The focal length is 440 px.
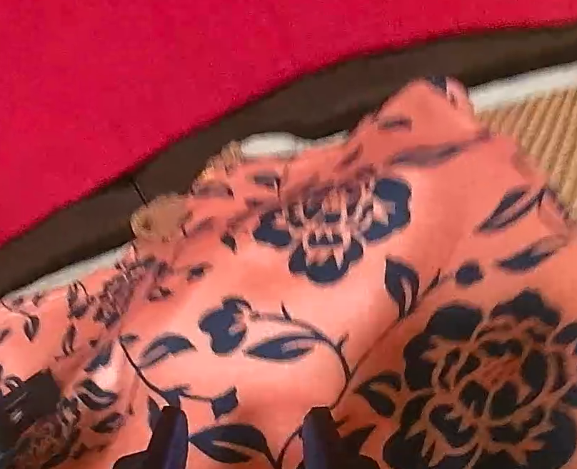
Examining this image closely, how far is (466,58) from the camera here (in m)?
0.349

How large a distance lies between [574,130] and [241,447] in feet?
0.881

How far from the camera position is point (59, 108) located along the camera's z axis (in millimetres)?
409

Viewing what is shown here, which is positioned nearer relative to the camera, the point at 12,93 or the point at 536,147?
the point at 536,147

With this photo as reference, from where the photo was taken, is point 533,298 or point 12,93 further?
point 12,93

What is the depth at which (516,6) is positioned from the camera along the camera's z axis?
0.321 meters

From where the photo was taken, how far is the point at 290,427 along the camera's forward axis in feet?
0.498

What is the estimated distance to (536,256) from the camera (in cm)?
15.2

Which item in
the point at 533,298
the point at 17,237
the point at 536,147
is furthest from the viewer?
the point at 17,237

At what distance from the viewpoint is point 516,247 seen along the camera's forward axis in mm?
159

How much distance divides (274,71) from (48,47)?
249 millimetres

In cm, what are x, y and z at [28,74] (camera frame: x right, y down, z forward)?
(-28.0, -19.0, 40.5)

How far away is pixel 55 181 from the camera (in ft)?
1.407

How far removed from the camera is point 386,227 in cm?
19.0

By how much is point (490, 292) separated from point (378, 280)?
46 mm

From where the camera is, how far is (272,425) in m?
0.154

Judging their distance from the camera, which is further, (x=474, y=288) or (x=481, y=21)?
(x=481, y=21)

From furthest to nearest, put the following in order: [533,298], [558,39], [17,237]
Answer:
[17,237] > [558,39] > [533,298]

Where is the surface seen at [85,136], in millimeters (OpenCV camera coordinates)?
(-206, -107, 413)

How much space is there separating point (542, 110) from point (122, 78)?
1.207 feet

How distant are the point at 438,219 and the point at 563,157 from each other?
0.383 feet

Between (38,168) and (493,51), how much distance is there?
47.5 centimetres

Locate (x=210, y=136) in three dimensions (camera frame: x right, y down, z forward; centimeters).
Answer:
(-7.2, -9.4, 40.7)
